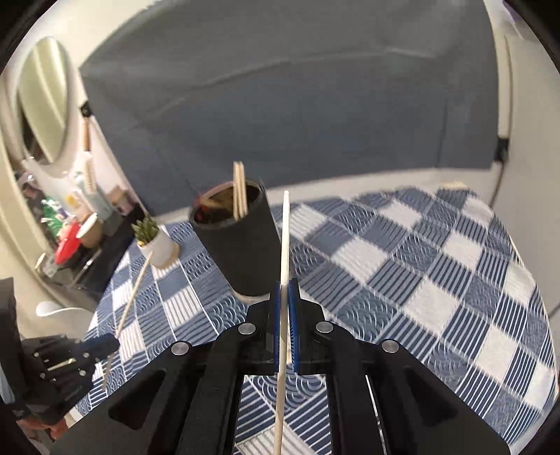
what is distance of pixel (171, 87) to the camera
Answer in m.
0.37 metres

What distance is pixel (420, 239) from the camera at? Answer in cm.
33 centimetres

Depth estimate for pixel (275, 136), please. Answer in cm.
46 centimetres

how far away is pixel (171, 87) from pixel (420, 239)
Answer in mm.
624 millimetres

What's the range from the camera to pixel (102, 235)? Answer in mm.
512 millimetres

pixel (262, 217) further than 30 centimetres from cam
no

